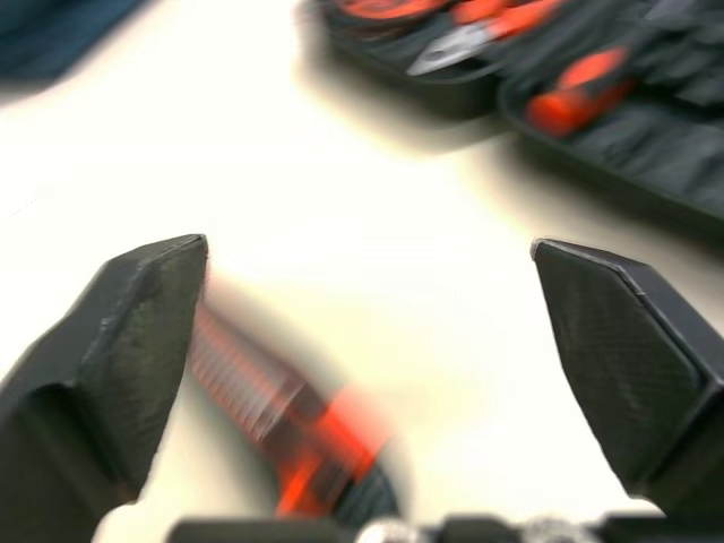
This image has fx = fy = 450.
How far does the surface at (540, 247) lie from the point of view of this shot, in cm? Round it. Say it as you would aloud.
ten centimetres
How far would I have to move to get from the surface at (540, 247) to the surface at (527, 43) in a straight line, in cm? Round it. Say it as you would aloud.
twenty centimetres
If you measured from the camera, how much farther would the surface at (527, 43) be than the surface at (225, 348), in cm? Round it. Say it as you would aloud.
eight centimetres
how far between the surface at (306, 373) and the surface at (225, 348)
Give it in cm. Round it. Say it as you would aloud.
four centimetres
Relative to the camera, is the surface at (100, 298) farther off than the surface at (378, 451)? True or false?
false
